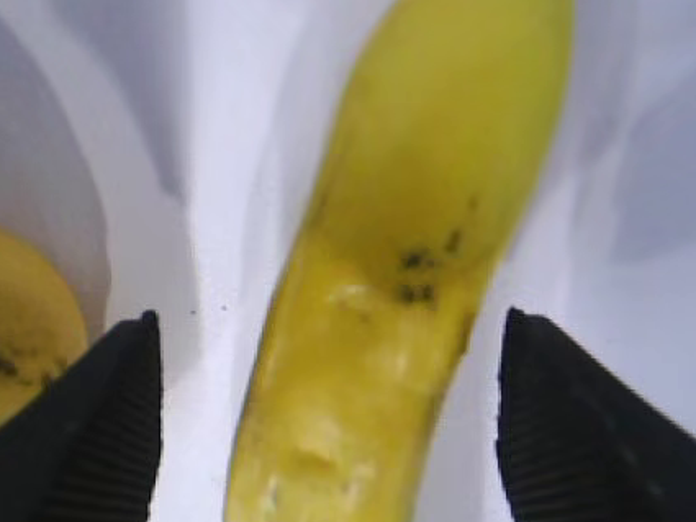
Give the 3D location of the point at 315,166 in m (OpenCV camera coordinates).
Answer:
(-0.006, -0.018, 0.149)

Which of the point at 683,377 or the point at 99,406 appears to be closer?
the point at 99,406

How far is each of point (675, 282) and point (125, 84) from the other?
0.351 ft

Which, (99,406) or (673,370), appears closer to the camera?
(99,406)

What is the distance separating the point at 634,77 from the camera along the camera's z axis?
134 millimetres

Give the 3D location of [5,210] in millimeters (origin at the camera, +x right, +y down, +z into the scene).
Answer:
(-70, -10, 165)

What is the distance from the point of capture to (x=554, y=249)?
146mm

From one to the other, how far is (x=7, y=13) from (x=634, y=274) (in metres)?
0.126

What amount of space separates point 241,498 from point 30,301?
4.8 cm

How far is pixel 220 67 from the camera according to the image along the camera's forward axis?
0.146m

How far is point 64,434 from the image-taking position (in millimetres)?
86

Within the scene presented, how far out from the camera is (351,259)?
0.124 m

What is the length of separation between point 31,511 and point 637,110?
4.31 inches

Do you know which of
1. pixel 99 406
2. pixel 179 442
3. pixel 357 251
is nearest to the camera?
pixel 99 406

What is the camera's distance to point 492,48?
0.380 feet

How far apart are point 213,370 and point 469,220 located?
72 millimetres

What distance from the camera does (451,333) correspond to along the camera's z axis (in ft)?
0.409

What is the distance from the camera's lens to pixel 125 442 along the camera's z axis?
0.104 meters

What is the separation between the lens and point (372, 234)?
4.81 inches

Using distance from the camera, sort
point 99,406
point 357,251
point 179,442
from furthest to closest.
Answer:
point 179,442
point 357,251
point 99,406

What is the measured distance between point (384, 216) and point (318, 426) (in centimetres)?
3.4

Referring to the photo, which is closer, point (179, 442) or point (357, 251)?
point (357, 251)

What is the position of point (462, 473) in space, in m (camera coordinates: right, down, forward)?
(0.023, 0.042, 0.164)
